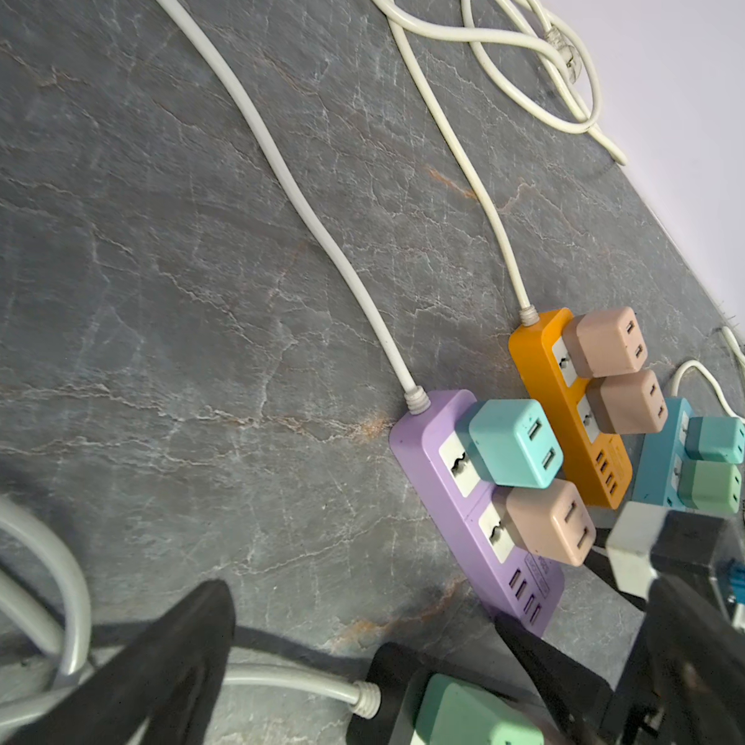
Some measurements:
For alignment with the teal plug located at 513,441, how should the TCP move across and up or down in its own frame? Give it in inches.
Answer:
1.7 inches to the right, 1.5 inches down
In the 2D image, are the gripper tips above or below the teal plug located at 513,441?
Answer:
below
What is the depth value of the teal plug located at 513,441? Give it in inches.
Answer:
8.3 inches
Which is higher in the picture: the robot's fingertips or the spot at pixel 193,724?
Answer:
the robot's fingertips
